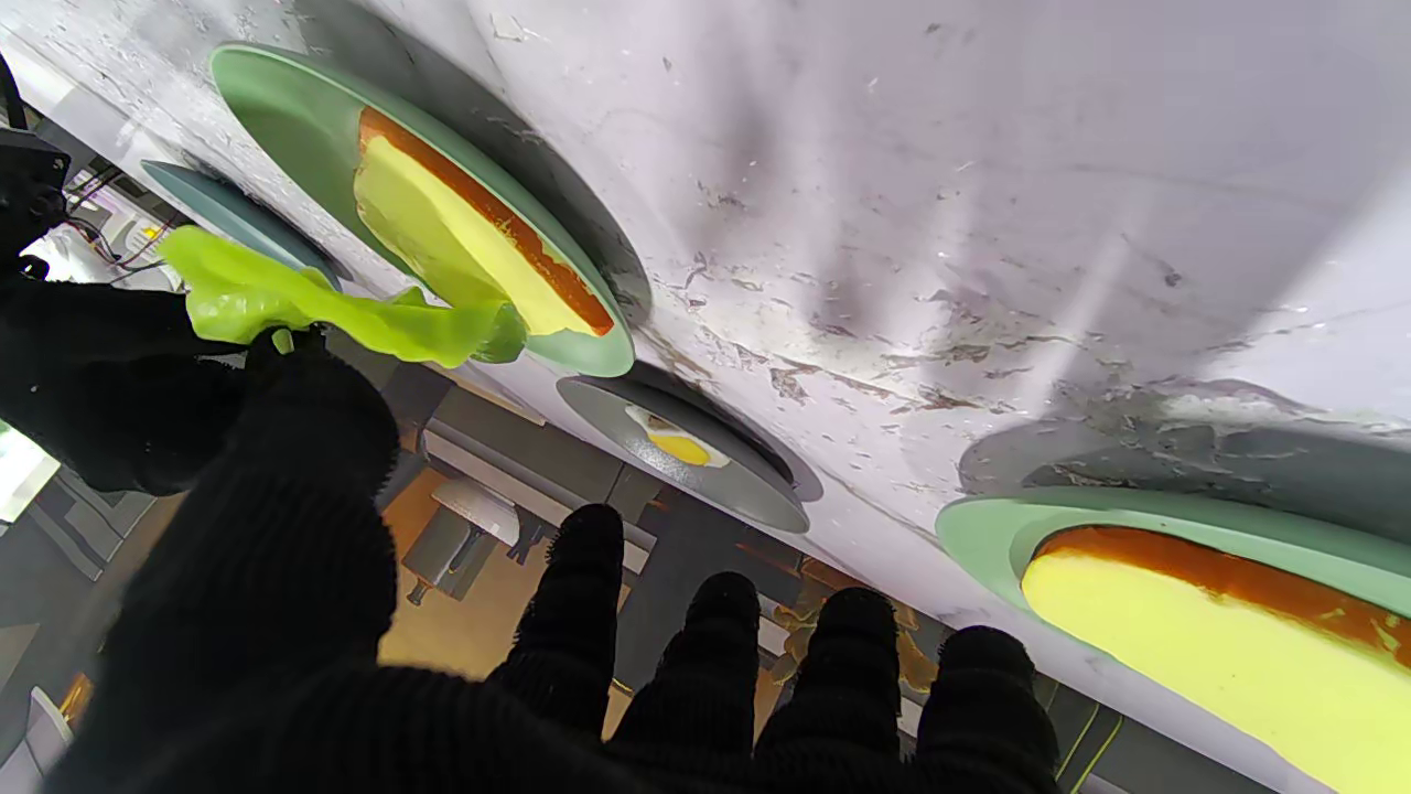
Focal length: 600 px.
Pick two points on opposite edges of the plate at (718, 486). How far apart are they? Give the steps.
True size: about 16.0 cm
Edges: (572, 377), (807, 520)
Apparent size = sqrt((807 - 572)^2 + (520 - 377)^2) = 275 px
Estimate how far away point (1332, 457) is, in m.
0.119
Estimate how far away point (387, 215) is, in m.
0.253
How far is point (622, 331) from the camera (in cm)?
22.2
